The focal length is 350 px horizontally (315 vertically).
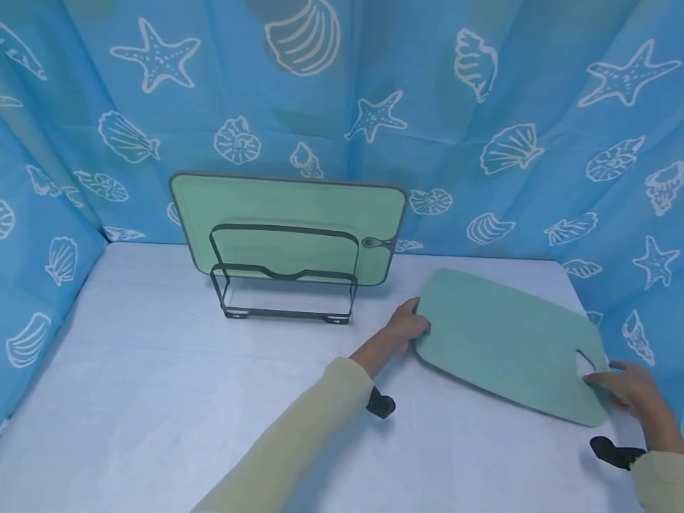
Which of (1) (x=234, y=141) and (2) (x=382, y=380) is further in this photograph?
(2) (x=382, y=380)

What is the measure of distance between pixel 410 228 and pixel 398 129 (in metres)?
0.240

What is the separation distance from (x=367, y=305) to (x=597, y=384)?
40.9 cm

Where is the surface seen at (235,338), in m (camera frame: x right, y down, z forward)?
(-0.194, 0.166, 0.631)

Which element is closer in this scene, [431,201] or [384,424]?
[384,424]

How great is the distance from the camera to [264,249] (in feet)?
2.081

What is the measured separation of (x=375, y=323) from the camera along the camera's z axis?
26.42 inches

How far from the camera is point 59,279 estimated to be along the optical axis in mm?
580

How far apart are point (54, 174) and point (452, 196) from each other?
71.8 centimetres

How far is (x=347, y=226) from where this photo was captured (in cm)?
55.5

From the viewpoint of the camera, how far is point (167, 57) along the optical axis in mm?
434

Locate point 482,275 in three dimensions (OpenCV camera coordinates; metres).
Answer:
(0.283, 0.043, 0.728)

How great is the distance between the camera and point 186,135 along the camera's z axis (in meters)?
0.532

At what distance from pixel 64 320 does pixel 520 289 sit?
0.853 metres

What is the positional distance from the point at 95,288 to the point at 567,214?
0.922m

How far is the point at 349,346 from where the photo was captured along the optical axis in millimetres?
637

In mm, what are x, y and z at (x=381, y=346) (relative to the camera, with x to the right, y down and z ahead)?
(56, 143, 508)

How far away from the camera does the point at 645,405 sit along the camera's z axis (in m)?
0.496

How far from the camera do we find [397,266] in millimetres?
747

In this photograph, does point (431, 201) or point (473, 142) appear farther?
point (431, 201)

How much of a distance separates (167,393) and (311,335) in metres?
0.257
